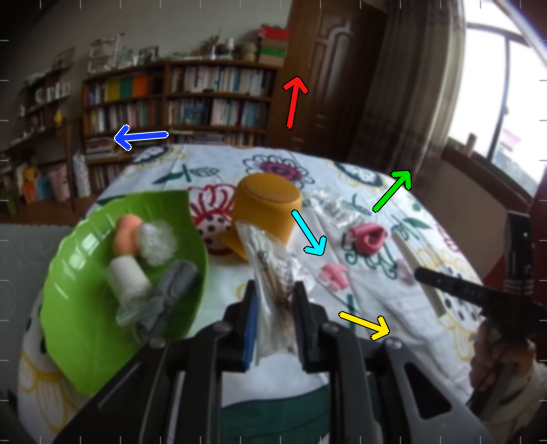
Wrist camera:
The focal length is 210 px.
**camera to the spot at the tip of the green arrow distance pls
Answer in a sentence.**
The photo places the spot at the tip of the green arrow at a depth of 120.8 cm.

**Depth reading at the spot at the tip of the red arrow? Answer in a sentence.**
The depth of the spot at the tip of the red arrow is 138.4 cm.

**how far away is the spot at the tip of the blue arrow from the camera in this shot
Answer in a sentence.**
Measured from the camera, the spot at the tip of the blue arrow is 122.5 cm away.

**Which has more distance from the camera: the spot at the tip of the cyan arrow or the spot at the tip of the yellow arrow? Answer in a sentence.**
Comparing the spot at the tip of the cyan arrow and the spot at the tip of the yellow arrow, the more distant object is the spot at the tip of the cyan arrow.

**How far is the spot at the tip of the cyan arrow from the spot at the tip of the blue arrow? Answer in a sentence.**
As the crow flies, the spot at the tip of the cyan arrow to the spot at the tip of the blue arrow is 181.1 cm.

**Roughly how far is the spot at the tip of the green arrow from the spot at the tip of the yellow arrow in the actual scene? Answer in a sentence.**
The spot at the tip of the green arrow and the spot at the tip of the yellow arrow are 139.0 cm apart.

